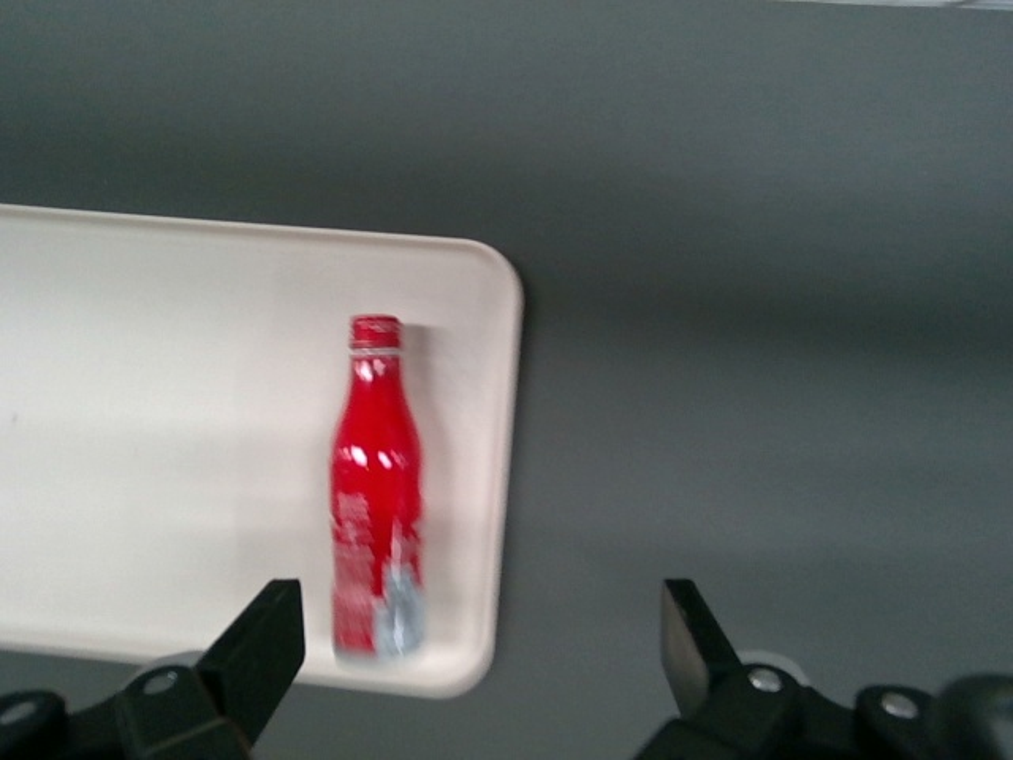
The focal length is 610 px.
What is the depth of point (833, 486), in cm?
35.8
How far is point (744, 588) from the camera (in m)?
0.361
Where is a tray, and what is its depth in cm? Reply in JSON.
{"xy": [159, 428], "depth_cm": 37.6}
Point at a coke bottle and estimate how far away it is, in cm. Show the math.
Position in the image: (377, 531)
Endpoints: (376, 315), (376, 656)
Size in the image = 656 - 315 = 341 px
True size ≈ 19.0 cm
Depth = focal length × true size / size in the image = 610 × 19.0 / 341 = 34.0 cm
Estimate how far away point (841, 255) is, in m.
0.357
